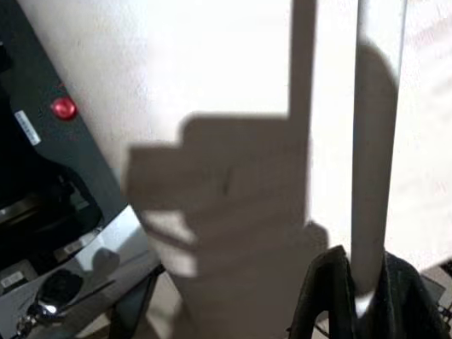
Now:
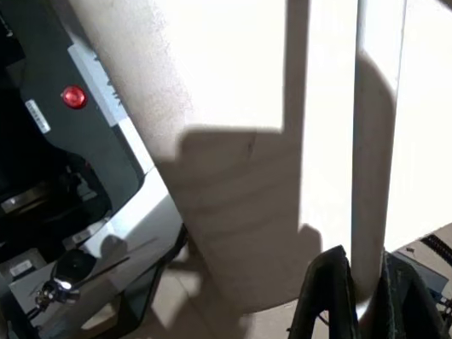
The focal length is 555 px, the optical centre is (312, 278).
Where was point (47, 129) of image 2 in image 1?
[37, 140]
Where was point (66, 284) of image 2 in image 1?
[51, 308]
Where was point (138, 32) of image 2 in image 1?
[106, 73]
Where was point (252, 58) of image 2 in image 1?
[226, 98]
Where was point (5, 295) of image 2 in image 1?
out of view
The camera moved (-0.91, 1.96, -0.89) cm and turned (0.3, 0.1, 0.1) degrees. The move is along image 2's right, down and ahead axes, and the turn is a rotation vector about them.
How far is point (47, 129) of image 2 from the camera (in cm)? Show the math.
Match in image 1: (37, 140)
Lens distortion: small
With the camera's turn undone = (37, 140) rotated by (-0.3, -0.1, -0.1) degrees = (36, 143)
Shift in y = 143 - 129 = 14 px
Pixels from centre = 143 - 278 = -135 px
Depth = (focal length * move down - pixels from centre * move ahead) / shift = (555 * 1.96 - (-135) * (-0.89)) / 14 = (1087.8 - 120.15) / 14 = 967.65 / 14 = 69.1 cm
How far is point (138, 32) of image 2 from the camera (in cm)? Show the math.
Match in image 1: (106, 73)
Lens distortion: small
With the camera's turn undone = (106, 73) rotated by (-0.3, -0.1, -0.1) degrees = (105, 77)
Shift in y = 77 - 32 = 45 px
Pixels from centre = 77 - 278 = -201 px
Depth = (focal length * move down - pixels from centre * move ahead) / shift = (555 * 1.96 - (-201) * (-0.89)) / 45 = (1087.8 - 178.89) / 45 = 908.91 / 45 = 20.2 cm
